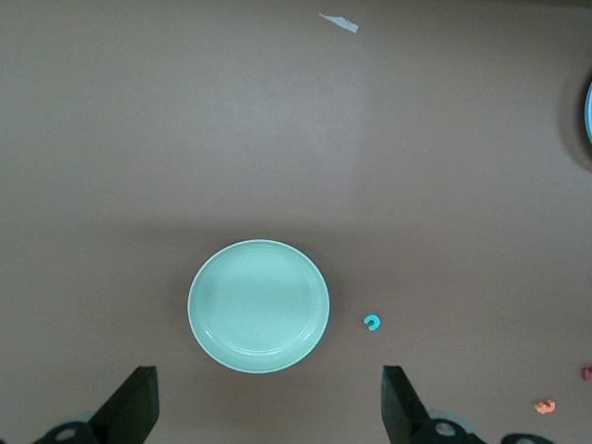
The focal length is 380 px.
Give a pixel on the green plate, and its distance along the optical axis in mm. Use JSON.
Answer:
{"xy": [257, 305], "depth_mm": 550}

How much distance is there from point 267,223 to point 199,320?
0.549 feet

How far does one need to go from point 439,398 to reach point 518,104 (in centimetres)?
46.4

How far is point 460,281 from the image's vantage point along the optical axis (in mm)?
576

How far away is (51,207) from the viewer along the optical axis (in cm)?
51.3

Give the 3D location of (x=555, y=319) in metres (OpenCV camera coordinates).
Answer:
(0.413, 0.155, 0.597)

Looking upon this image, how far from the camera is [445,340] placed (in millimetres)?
587

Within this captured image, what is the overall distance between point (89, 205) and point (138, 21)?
0.25 metres

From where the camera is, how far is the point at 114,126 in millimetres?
505

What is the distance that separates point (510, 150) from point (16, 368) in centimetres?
78.4

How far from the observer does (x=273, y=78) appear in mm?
513

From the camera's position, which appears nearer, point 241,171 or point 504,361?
point 241,171

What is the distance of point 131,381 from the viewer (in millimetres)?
133

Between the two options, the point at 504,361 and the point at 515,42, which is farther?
the point at 504,361

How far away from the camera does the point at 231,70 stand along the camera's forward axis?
507 mm

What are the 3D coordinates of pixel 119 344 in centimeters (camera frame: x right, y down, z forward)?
(-25.9, 17.9, 54.8)

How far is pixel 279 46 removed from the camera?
508 mm

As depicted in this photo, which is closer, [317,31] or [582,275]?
[317,31]
